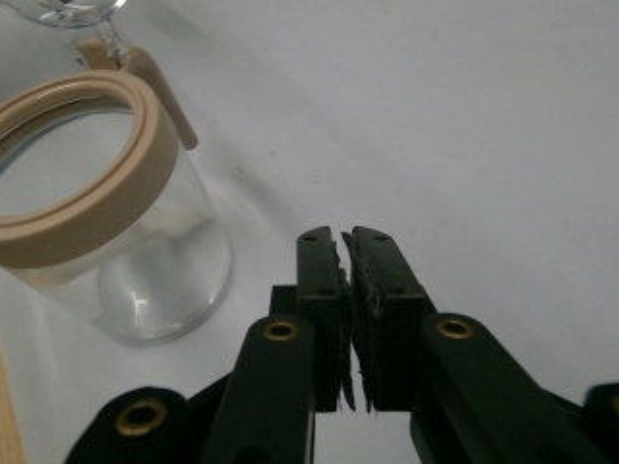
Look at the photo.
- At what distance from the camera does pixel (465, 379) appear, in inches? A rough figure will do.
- 2 in
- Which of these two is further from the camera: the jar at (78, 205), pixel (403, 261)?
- the jar at (78, 205)
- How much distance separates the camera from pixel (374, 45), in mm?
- 295 mm
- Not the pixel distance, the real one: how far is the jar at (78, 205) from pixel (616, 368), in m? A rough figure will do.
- 0.20 m
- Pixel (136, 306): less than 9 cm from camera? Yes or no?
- no
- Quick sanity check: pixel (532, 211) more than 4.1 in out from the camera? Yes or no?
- yes
